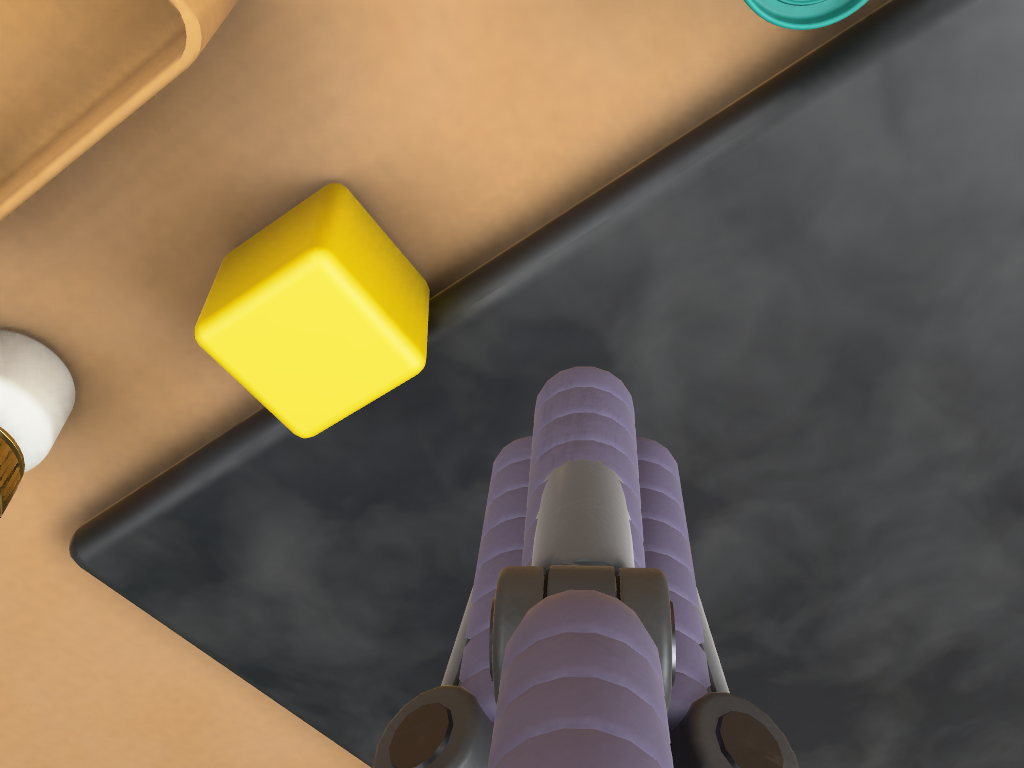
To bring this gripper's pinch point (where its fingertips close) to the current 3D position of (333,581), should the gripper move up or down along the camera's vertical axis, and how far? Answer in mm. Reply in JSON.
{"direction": "down", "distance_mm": 62}

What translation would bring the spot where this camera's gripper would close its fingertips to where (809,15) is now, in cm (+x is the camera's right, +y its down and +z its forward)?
(5.8, -10.0, 8.6)

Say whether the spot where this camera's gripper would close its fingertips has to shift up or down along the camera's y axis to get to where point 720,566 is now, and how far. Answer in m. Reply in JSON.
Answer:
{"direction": "down", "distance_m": 0.057}

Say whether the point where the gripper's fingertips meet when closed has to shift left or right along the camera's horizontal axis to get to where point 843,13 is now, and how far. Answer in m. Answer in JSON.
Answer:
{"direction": "right", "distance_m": 0.065}

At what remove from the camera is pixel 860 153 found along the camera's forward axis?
10.83 inches

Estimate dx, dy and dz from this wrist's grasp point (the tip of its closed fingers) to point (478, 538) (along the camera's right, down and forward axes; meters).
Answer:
(-0.023, 0.044, 0.228)

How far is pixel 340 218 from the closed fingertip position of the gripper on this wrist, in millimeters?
167

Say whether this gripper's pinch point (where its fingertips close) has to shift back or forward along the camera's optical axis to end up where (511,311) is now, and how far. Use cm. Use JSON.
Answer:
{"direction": "forward", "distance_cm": 16.9}

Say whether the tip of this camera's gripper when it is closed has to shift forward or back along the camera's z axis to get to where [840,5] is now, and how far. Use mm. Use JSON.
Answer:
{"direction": "forward", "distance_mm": 85}

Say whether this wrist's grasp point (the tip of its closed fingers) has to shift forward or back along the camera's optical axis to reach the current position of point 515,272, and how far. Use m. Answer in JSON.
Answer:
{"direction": "forward", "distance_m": 0.164}

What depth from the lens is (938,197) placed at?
11.20 inches

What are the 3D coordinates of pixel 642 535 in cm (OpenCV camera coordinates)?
(1.5, 1.8, 11.0)

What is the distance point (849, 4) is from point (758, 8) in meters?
0.022

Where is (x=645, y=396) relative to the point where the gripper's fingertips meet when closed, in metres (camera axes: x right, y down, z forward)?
(0.035, -0.011, 0.192)

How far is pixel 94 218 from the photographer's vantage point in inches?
11.71

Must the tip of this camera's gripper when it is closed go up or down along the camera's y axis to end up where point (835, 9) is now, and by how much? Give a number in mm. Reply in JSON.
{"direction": "up", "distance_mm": 101}

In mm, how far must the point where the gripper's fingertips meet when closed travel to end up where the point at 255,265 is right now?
173

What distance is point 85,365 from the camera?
0.329m
